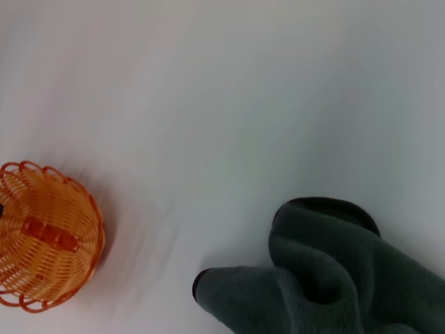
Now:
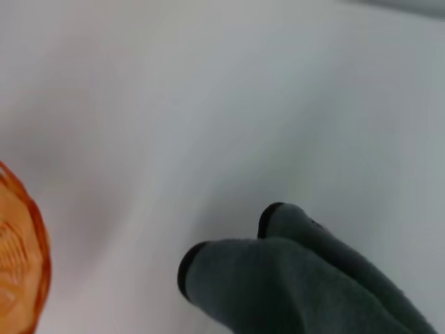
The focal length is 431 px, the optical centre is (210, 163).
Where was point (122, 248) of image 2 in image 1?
[169, 223]
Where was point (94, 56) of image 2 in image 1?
[118, 50]
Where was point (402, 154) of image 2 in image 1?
[425, 102]
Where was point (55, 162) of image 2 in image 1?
[100, 154]
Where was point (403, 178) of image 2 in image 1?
[428, 125]
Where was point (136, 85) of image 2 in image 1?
[160, 72]
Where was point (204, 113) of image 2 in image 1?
[227, 89]
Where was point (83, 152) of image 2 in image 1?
[122, 142]
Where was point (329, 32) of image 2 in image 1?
out of view
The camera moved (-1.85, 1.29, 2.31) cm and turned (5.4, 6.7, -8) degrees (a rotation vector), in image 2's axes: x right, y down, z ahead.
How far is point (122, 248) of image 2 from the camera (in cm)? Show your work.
Same point in image 1: (169, 223)
Lens distortion: small
With the camera's turn undone = (169, 223) rotated by (-5.4, -6.7, 8) degrees = (105, 256)
Shift in x = 105 - 122 = -17 px
Pixels from centre = 105 - 210 = -105 px
Depth = (focal length * move right - pixels from centre * move ahead) / shift = (431 * (-1.85) - (-105) * 2.31) / (-17) = (-797.35 - (-242.55)) / (-17) = -554.8 / (-17) = 32.6 cm
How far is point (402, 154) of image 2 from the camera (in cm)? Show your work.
Same point in image 1: (425, 102)
Lens distortion: small
With the camera's turn undone = (425, 102) rotated by (-5.4, -6.7, 8) degrees = (368, 170)
Shift in x = 368 - 402 = -34 px
Pixels from centre = 368 - 210 = 158 px
Depth = (focal length * move right - pixels from centre * move ahead) / shift = (431 * (-1.85) - 158 * 2.31) / (-34) = (-797.35 - 364.98) / (-34) = -1162.33 / (-34) = 34.2 cm
